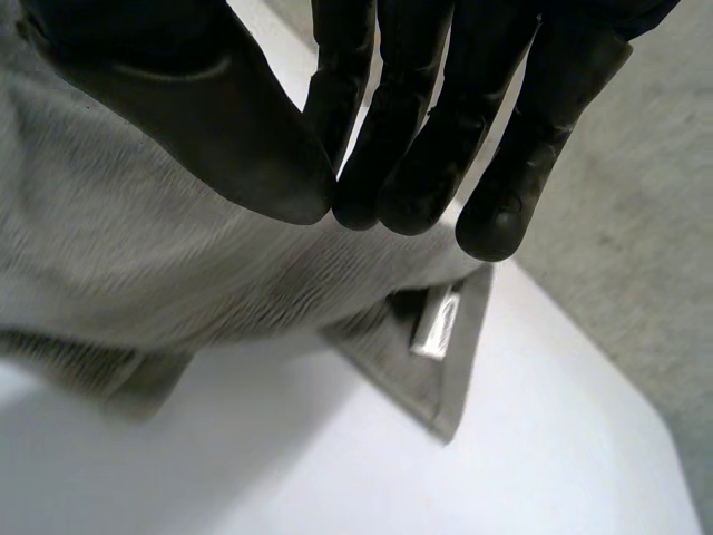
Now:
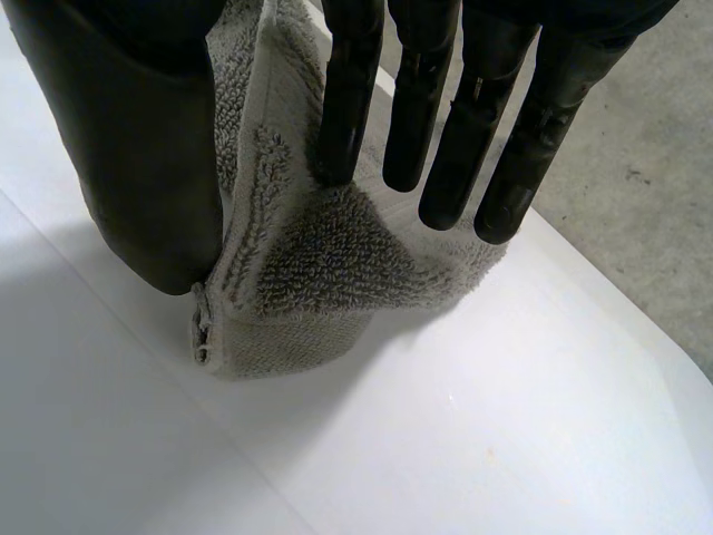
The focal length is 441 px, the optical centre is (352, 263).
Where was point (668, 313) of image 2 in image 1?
[635, 366]
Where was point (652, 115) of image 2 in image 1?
[624, 190]
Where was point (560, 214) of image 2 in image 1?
[541, 271]
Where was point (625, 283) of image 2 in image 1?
[597, 336]
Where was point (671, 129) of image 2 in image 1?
[640, 204]
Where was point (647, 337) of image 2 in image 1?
[609, 390]
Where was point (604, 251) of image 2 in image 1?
[579, 306]
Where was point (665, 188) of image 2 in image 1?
[634, 255]
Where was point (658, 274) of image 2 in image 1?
[627, 331]
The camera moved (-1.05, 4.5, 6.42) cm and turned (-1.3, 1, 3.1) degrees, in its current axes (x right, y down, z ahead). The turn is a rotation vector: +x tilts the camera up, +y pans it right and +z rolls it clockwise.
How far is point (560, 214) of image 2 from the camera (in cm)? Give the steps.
Same point in image 1: (541, 271)
Lens distortion: small
Without the rotation = (541, 271) rotated by (1.3, -1, -3.1) degrees = (532, 251)
Disparity in y = 251 - 214 = 37 px
Pixels from centre = 251 - 263 = -12 px
Depth = (focal length * move down - pixels from centre * move ahead) / disparity = (441 * 4.5 - (-12) * 6.42) / 37 = (1984.5 - (-77.04)) / 37 = 2061.54 / 37 = 55.7 cm
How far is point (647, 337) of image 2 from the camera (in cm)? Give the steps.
Same point in image 1: (609, 390)
Lens distortion: small
Without the rotation = (609, 390) rotated by (1.3, -1, -3.1) degrees = (603, 364)
Disparity in x = 603 - 647 = -44 px
Pixels from centre = 603 - 352 = 251 px
Depth = (focal length * move right - pixels from centre * move ahead) / disparity = (441 * (-1.05) - 251 * 6.42) / (-44) = (-463.05 - 1611.42) / (-44) = -2074.47 / (-44) = 47.1 cm
